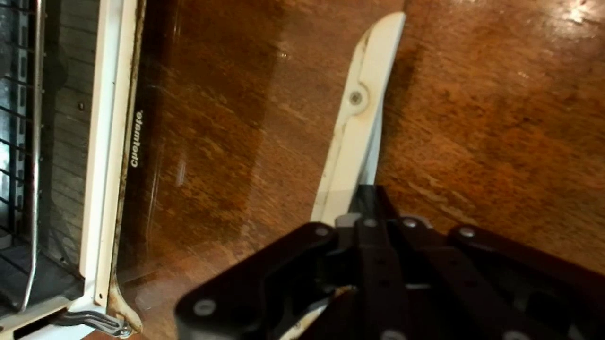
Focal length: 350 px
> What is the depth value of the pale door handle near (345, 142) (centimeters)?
Around 15.7 centimeters.
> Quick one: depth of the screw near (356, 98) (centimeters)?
Around 15.6 centimeters.
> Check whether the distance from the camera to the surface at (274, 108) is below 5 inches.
No.
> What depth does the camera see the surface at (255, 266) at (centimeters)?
Around 10.1 centimeters.
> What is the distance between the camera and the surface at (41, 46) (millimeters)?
Around 248 millimeters.
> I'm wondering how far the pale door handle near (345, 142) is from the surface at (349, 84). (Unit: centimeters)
Around 2.6 centimeters.
